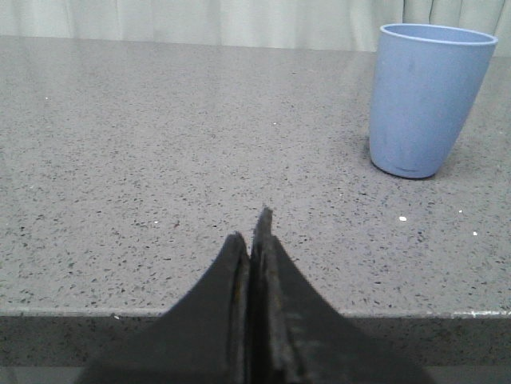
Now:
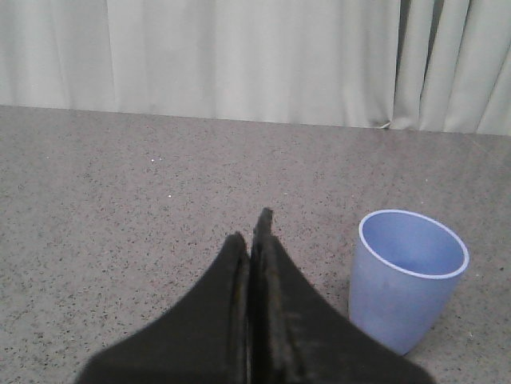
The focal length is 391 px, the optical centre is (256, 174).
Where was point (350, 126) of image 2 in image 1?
[359, 50]
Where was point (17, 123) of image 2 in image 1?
[22, 46]
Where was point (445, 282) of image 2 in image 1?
[475, 50]
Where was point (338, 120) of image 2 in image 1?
[347, 45]
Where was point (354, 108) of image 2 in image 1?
[362, 31]
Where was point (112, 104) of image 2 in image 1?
[116, 32]
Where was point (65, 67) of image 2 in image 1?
out of view
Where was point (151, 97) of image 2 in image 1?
[155, 23]
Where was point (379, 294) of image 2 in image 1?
[404, 85]
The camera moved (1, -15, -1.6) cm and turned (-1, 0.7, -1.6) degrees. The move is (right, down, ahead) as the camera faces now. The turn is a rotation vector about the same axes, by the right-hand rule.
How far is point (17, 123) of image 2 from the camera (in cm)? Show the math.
Same point in image 1: (22, 46)
Lens distortion: small
With the camera's turn undone = (22, 46) rotated by (1, -0.7, 1.6) degrees = (18, 31)
Disparity in y = 31 − 123 = -92 px
Pixels from centre = 31 − 174 = -143 px
Depth = (focal length × move down − pixels from centre × move ahead) / disparity = (391 × (-15) − (-143) × (-1.6)) / (-92) = (-5865 − 228.8) / (-92) = -6093.8 / (-92) = 66.2 cm
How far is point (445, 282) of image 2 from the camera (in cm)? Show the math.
Same point in image 1: (475, 50)
Lens distortion: small
With the camera's turn undone = (475, 50) rotated by (1, -0.7, 1.6) degrees = (473, 49)
Disparity in y = 49 − 282 = -233 px
Pixels from centre = 49 − 174 = -125 px
Depth = (focal length × move down − pixels from centre × move ahead) / disparity = (391 × (-15) − (-125) × (-1.6)) / (-233) = (-5865 − 200) / (-233) = -6065 / (-233) = 26.0 cm
